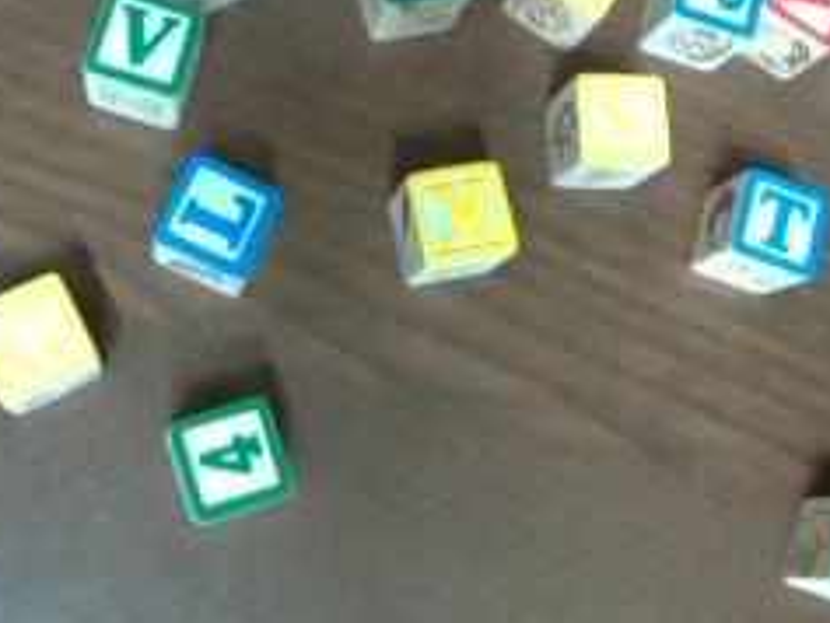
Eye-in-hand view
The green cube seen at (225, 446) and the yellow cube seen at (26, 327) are 6.6 cm apart.
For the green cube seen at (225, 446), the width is 3.0 cm.
